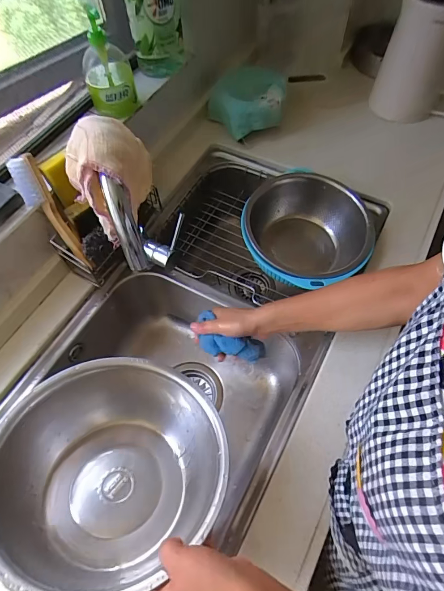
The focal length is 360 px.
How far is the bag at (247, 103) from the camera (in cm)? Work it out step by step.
Opposite edges: (208, 103), (283, 103)
True size parallel to the image plane ~ 17.9 cm
Size in the image = 283 - 208 = 75 px
Depth = focal length * true size / size in the image = 360 * 17.9 / 75 = 85.9 cm
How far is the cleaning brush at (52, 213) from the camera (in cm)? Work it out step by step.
Opposite edges: (22, 154), (87, 268)
True size parallel to the image plane ~ 20.9 cm
Size in the image = sqrt((87 - 22)**2 + (268 - 154)**2) = 131 px
Depth = focal length * true size / size in the image = 360 * 20.9 / 131 = 57.4 cm
